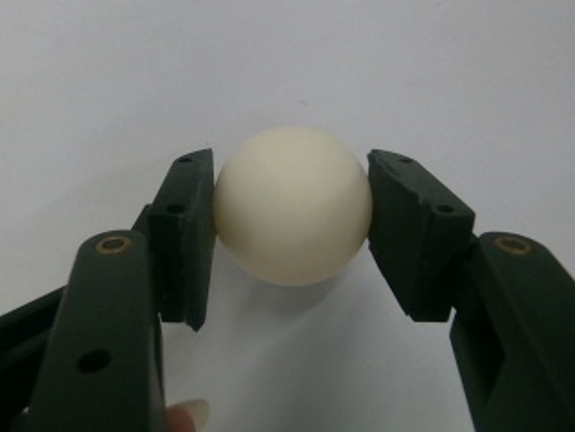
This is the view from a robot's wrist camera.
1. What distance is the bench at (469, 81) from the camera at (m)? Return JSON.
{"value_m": 0.153}
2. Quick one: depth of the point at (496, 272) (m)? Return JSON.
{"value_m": 0.073}
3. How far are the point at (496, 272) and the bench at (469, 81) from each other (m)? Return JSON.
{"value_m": 0.105}
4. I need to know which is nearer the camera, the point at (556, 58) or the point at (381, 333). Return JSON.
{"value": "point at (381, 333)"}
